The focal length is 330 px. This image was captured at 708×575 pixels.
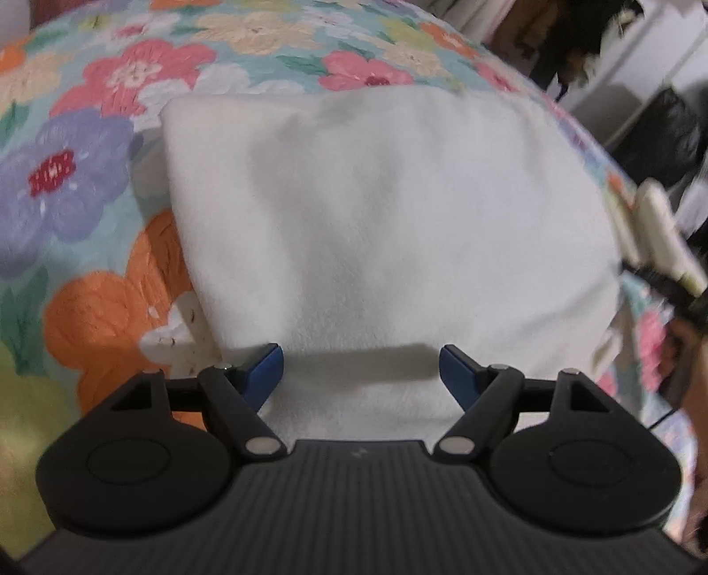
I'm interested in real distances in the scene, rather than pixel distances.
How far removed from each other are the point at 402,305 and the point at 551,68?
1175 millimetres

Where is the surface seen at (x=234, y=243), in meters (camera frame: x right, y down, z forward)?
(-0.059, -0.015, 0.150)

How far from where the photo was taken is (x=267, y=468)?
5.4 cm

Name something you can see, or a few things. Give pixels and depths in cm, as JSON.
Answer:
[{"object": "white fleece garment", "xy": [390, 230], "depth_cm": 17.2}]

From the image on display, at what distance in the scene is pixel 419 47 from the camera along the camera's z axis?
19.21 inches

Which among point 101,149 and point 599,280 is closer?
point 101,149

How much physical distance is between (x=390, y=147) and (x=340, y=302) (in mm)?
105

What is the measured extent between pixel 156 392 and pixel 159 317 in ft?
0.333

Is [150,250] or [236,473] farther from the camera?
[150,250]

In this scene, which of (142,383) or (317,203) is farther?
(317,203)

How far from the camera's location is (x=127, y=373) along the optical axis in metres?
0.135

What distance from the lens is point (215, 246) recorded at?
0.147 metres

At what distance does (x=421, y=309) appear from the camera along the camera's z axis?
0.541 ft

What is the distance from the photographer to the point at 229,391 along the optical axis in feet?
0.267

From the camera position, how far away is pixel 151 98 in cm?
22.0

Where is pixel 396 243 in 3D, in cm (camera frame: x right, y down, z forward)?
(2.0, -1.6, 17.1)

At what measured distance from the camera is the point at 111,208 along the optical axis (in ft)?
0.559
